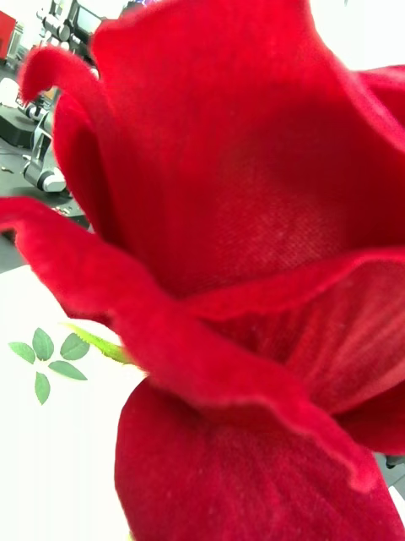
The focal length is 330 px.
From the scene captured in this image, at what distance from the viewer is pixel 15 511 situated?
317mm

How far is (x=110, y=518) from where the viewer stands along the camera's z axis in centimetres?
35.6

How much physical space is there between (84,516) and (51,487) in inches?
1.86

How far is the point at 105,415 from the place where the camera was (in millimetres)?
456

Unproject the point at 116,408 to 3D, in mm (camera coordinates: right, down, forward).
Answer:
(-121, 200, 477)

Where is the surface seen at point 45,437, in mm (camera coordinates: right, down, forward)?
(-184, 197, 388)

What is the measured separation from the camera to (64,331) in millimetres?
541

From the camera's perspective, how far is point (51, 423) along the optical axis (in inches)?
15.97

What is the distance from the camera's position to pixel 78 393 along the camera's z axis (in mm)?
462

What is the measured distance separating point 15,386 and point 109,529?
0.661 feet

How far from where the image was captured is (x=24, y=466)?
1.155 ft

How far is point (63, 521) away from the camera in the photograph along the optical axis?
331mm

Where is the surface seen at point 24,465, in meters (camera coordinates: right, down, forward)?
(-0.190, 0.210, 0.353)

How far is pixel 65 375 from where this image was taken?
1.545 feet
